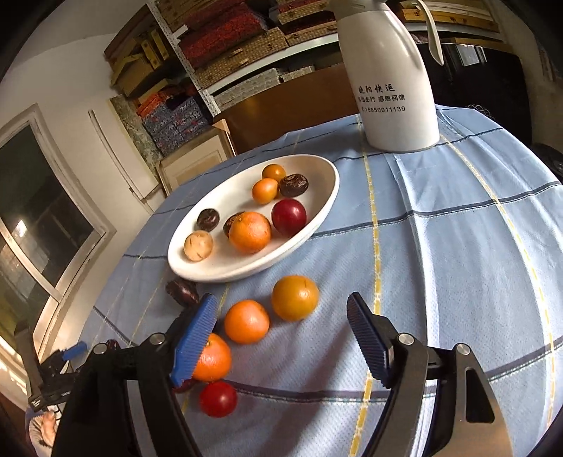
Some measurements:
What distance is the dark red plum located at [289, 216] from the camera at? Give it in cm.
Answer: 22.1
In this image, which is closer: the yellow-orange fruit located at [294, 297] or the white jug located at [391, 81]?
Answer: yellow-orange fruit
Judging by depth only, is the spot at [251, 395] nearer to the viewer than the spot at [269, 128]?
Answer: Yes.
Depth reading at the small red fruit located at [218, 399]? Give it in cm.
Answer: 12.3
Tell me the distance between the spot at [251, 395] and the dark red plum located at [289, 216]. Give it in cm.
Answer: 17.1
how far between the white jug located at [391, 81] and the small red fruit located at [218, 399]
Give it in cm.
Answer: 40.3
